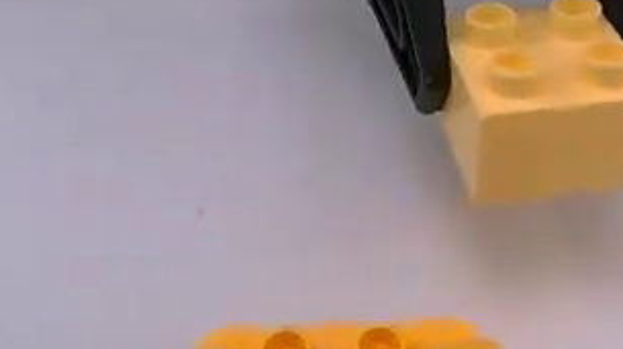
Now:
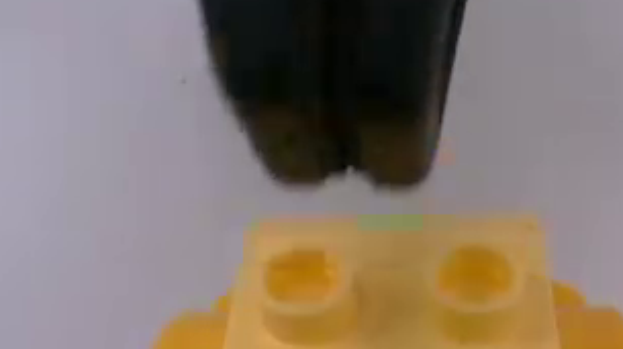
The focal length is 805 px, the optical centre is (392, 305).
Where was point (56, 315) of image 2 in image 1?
out of view
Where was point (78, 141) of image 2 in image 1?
[115, 265]
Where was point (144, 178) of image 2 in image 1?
[173, 299]
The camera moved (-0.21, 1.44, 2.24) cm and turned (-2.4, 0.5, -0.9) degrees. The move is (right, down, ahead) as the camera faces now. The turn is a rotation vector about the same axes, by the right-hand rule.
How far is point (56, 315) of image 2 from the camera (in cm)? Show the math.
In image 1: out of view, so can't triangulate
Depth ≈ 13.1 cm
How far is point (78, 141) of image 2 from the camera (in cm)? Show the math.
In image 1: (115, 265)
Lens distortion: small
Corrected for the turn = (115, 265) rotated by (2.4, -0.5, 0.9) degrees = (107, 226)
Parallax in y = 226 − 141 = 85 px
Pixels from centre = 226 − 305 = -79 px
Depth = (focal length × move down − pixels from centre × move ahead) ÷ parallax = (805 × 1.44 − (-79) × 2.24) ÷ 85 = (1159.2 − (-176.96)) ÷ 85 = 1336.16 ÷ 85 = 15.7 cm
